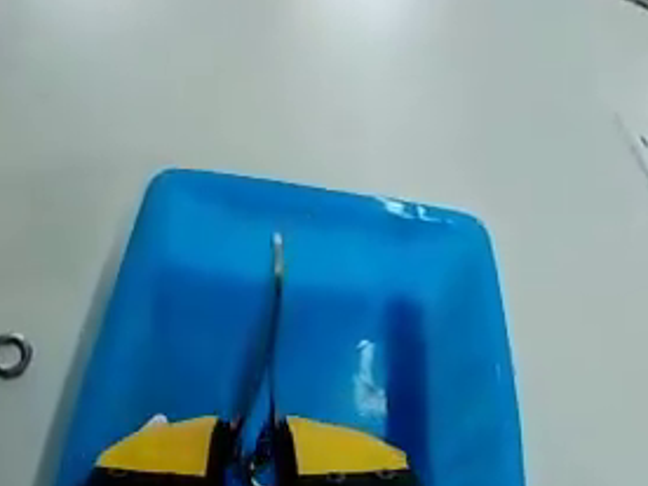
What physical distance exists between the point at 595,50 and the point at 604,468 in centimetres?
45.7

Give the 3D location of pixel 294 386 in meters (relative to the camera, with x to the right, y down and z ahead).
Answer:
(-0.010, 0.053, 0.178)

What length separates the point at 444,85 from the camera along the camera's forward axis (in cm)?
33.6

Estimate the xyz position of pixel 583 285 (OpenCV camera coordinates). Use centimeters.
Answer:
(14.1, 2.5, 24.3)

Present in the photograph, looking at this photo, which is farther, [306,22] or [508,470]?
[306,22]

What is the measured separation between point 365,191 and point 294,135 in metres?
0.05

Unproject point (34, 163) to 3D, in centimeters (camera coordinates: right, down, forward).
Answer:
(-14.6, -3.9, 21.8)

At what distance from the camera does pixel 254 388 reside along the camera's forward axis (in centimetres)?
17.4

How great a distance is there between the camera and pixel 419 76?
13.26 inches

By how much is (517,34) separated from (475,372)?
1.306 feet

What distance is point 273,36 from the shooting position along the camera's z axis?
33.4 cm

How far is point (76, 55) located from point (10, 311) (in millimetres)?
194

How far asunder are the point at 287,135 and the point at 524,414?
0.613ft

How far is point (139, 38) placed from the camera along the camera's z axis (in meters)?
0.30

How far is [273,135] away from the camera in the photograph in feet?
0.87

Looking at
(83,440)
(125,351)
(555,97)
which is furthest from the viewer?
(555,97)

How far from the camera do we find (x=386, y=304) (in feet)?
0.67

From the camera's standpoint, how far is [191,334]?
18.2 cm

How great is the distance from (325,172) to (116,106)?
0.409ft

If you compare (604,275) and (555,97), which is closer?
(604,275)

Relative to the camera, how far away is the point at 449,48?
0.38 meters

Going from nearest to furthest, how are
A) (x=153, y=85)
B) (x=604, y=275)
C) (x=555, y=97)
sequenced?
1. (x=604, y=275)
2. (x=153, y=85)
3. (x=555, y=97)
